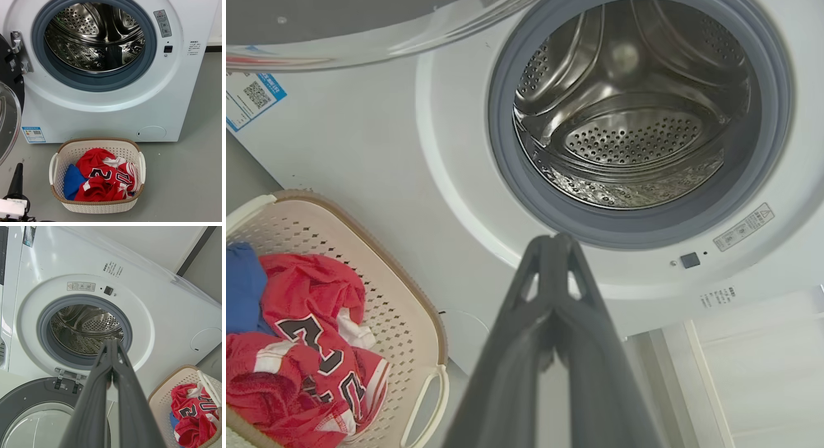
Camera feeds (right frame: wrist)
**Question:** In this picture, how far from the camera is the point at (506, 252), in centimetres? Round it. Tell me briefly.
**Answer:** The point at (506, 252) lies at roughly 58 centimetres from the camera.

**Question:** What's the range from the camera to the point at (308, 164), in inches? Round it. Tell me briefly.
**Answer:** The point at (308, 164) lies at roughly 22 inches from the camera.

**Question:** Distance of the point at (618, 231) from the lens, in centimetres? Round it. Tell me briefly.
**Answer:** In this image, the depth of the point at (618, 231) is roughly 55 centimetres.

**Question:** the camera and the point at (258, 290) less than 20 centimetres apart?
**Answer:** no

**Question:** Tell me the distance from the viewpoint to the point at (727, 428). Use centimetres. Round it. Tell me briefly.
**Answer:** From the lens, the point at (727, 428) is about 178 centimetres away.

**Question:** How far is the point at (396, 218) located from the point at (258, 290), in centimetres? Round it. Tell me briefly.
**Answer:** The Euclidean distance from the point at (396, 218) to the point at (258, 290) measures 18 centimetres.

